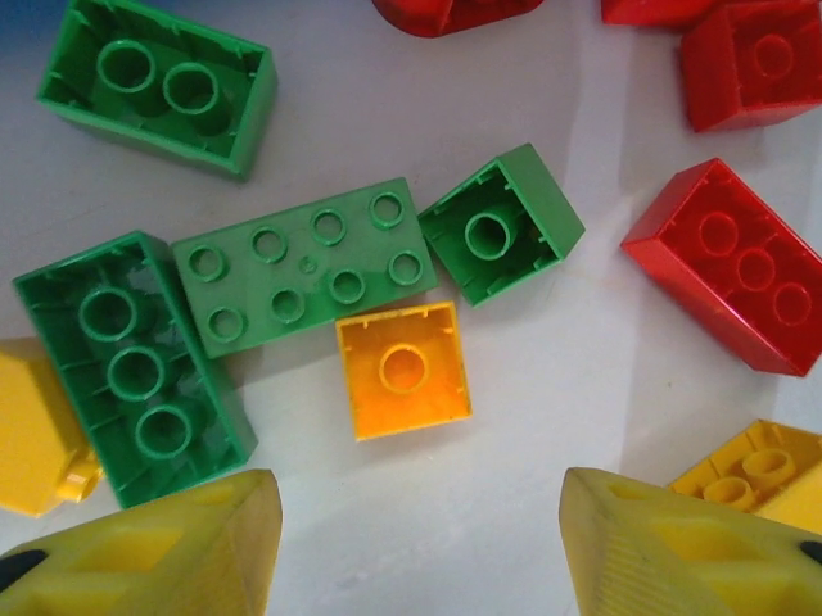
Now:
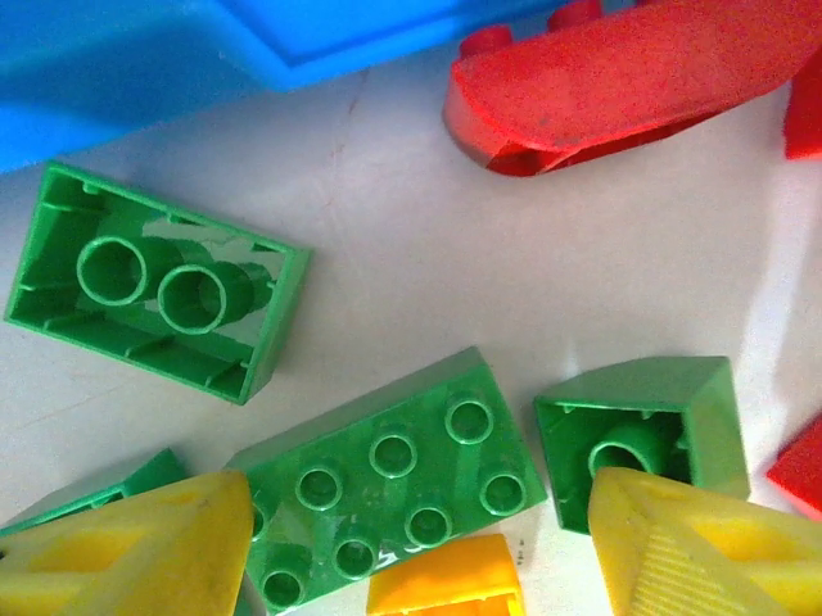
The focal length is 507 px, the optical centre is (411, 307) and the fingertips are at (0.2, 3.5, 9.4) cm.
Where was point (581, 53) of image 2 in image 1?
out of view
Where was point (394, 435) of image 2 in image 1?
[331, 210]
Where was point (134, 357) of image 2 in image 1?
[145, 128]
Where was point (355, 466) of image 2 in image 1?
[297, 231]
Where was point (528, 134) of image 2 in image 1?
out of view
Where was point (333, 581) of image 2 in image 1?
[273, 326]
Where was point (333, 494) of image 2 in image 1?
[278, 250]
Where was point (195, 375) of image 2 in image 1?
[195, 140]
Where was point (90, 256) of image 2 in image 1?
[109, 54]
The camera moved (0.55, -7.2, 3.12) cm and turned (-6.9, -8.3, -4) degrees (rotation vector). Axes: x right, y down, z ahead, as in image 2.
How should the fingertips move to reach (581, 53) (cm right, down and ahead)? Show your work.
In image 1: out of view, so can't triangulate
Estimated depth ≈ 8.0 cm
Right of the camera = (x - centre x) * depth / focal length = (581 - 411) * 8.0 / 507 = 2.7 cm
Down from the camera = (y - centre y) * depth / focal length = (53 - 307) * 8.0 / 507 = -4.0 cm
From the fingertips = (right, down, depth) - fingertips = (2.7, -4.0, 8.0) - (0.2, 3.5, 9.4) = (2.5, -7.5, -1.4) cm
Between the fingers? no
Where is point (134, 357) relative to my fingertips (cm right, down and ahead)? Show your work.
In image 1: (145, 128)
Lens distortion: small
Corrected for the turn = (145, 128) rotated by (6.9, 8.3, 4) degrees = (236, 54)
Shift in y = 54 - 357 = -303 px
Pixels from centre = 54 - 307 = -253 px
Depth = (focal length * move down - pixels from centre * move ahead) / shift = (507 * (-7.2) - (-253) * 3.12) / (-303) = (-3650.4 - (-789.36)) / (-303) = -2861.04 / (-303) = 9.4 cm
Right of the camera = (x - centre x) * depth / focal length = (134 - 411) * 9.4 / 507 = -5.1 cm
Down from the camera = (y - centre y) * depth / focal length = (357 - 307) * 9.4 / 507 = 0.9 cm
From the fingertips = (right, down, depth) - fingertips = (-5.1, 0.9, 9.4) - (0.2, 3.5, 9.4) = (-5.3, -2.6, 0.0) cm
Between the fingers? no
